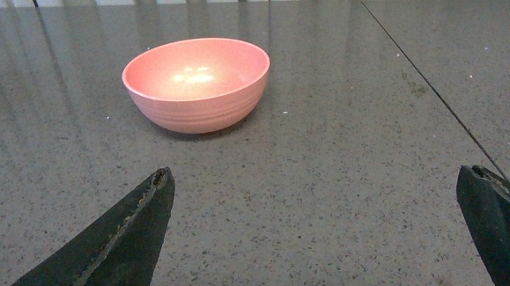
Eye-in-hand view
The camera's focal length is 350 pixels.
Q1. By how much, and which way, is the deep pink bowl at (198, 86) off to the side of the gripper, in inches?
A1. Just about 3.8 inches left.

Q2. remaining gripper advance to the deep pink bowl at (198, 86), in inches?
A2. 10.6 inches.

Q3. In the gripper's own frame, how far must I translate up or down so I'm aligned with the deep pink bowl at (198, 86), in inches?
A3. Move 4.6 inches down.

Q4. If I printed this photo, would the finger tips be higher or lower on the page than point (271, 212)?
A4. In the photo, the finger tips appear higher than point (271, 212).

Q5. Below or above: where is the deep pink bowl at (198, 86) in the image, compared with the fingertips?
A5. In the image, the deep pink bowl at (198, 86) is above the fingertips.

